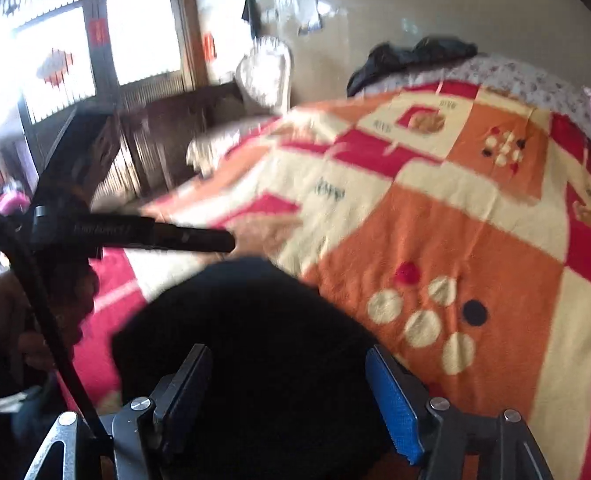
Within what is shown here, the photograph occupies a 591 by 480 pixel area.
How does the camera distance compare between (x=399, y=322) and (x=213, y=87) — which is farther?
(x=213, y=87)

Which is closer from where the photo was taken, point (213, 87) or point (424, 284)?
point (424, 284)

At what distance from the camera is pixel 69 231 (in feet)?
0.327

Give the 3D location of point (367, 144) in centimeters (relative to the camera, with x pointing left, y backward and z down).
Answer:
(-17.2, -60.8, -23.3)

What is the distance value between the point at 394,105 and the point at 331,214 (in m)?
0.634

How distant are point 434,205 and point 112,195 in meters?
2.534

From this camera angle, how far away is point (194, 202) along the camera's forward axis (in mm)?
438

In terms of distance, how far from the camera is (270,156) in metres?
0.488

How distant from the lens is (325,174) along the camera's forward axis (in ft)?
1.302

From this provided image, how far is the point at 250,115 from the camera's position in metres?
1.686

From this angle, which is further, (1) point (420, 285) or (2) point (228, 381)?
(1) point (420, 285)

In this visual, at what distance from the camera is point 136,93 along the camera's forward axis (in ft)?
5.979

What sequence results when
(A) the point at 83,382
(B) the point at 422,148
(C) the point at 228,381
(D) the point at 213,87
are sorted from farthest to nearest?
(D) the point at 213,87
(B) the point at 422,148
(A) the point at 83,382
(C) the point at 228,381

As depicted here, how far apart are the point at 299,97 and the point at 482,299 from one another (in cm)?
175.1

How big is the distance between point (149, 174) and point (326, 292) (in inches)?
97.73

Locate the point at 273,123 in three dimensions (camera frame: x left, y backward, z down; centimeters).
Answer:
(6.5, -79.7, -37.2)

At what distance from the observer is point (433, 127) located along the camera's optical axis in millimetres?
625

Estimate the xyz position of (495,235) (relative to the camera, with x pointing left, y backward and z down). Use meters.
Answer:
(-0.220, -0.240, -0.014)

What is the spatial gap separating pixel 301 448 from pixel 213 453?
50 millimetres

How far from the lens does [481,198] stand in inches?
10.75

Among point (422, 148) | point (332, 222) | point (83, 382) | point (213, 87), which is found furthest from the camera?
point (213, 87)

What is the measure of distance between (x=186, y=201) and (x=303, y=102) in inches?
57.78

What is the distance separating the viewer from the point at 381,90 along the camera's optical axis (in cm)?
92.5
